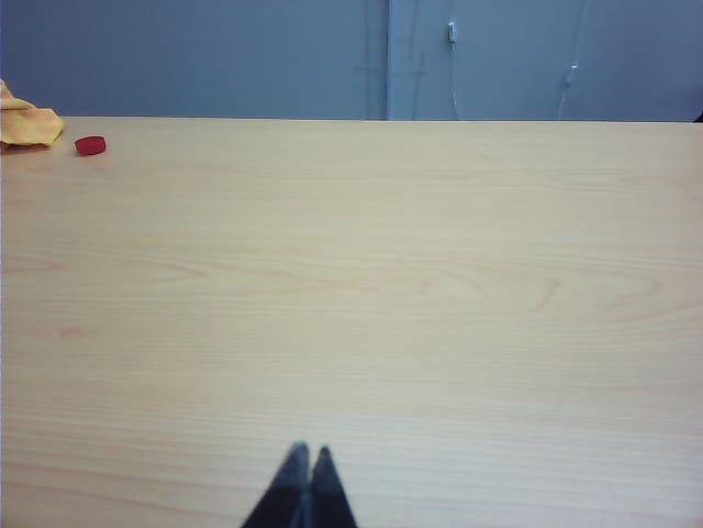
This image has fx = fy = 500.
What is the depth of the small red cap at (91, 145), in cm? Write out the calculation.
Real size ≈ 3.4 cm
Opposite edges: (75, 145), (105, 145)
Apparent size = 105 − 75 = 30 px
Depth = focal length × real size ÷ apparent size = 500 × 3.4 ÷ 30 = 56.7 cm
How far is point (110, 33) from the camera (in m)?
1.686
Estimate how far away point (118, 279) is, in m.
0.378
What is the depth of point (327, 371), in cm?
29.7
